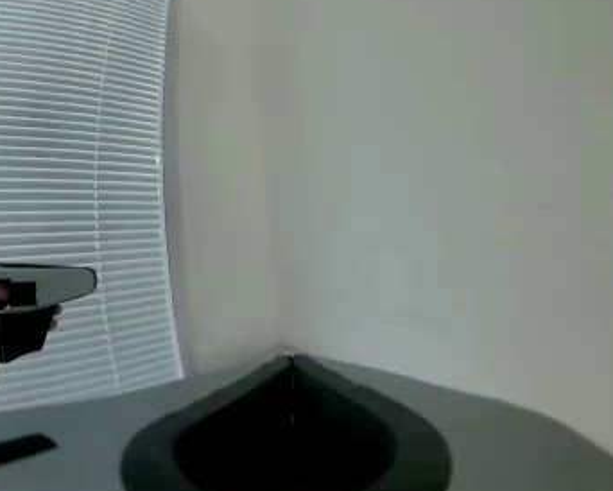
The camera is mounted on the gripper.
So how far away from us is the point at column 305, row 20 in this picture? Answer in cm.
60.5 centimetres.
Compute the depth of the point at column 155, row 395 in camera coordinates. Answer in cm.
53.8 centimetres.
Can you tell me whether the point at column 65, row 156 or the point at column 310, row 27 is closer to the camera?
The point at column 65, row 156.
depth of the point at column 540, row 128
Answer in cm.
32.3 centimetres.
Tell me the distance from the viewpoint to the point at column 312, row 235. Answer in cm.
66.8 centimetres.
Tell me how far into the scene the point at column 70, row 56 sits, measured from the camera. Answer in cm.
42.5 centimetres.
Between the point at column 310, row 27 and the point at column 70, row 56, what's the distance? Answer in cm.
61.9 centimetres.
